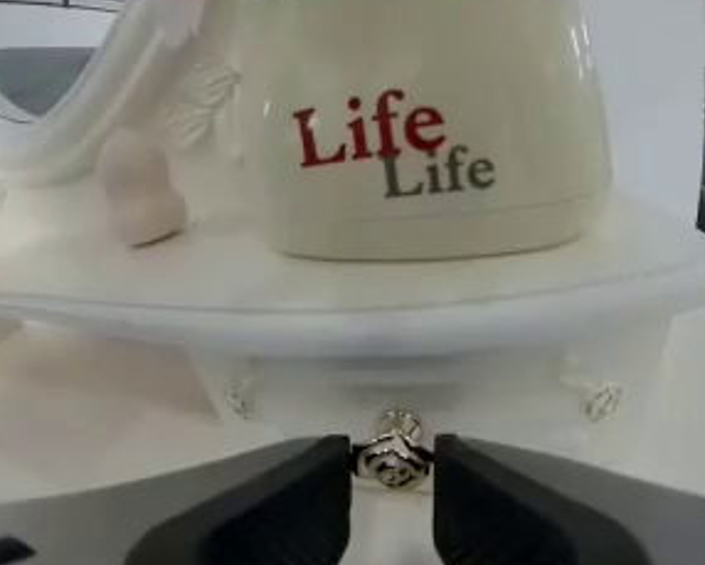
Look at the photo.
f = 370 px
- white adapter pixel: not found
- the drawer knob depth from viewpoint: 111 mm
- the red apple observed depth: no red apple in this image
